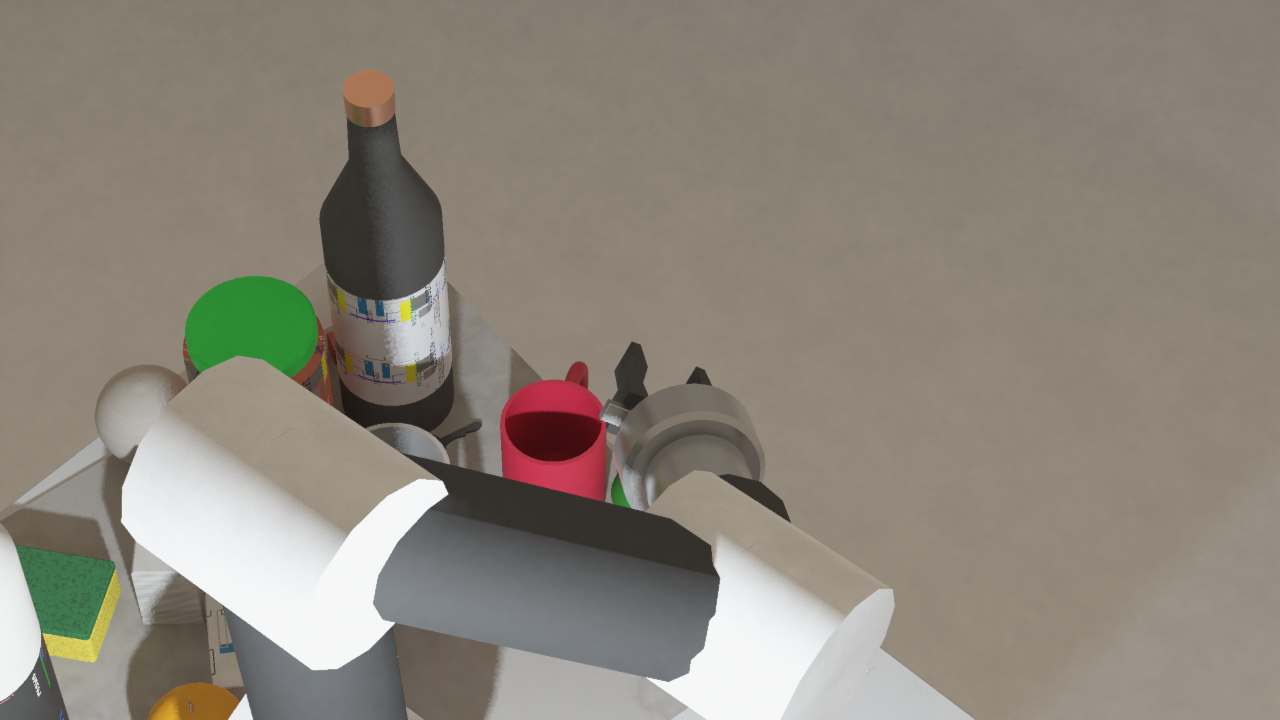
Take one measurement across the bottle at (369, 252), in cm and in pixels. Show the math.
Real size ≈ 7.4 cm
Edge pixels: (324, 256), (444, 247)
Size in pixels = √((444 - 324)² + (256 - 247)²) = 120 px
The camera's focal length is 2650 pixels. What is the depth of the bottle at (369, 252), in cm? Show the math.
Distance = focal length × real size / size in pixels = 2650 × 7.4 / 120 = 163.4 cm
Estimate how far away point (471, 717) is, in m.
1.642
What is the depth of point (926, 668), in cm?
260.7
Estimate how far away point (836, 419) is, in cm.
279.0
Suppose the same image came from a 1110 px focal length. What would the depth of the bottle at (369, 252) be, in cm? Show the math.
Distance = focal length × real size / size in pixels = 1110 × 7.4 / 120 = 68.5 cm
